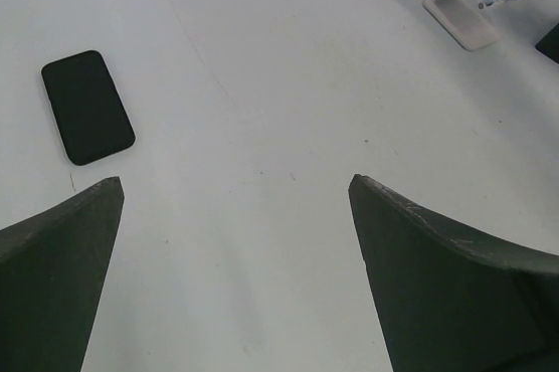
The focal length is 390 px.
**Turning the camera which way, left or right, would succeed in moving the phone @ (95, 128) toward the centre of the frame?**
left

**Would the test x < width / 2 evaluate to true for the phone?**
yes

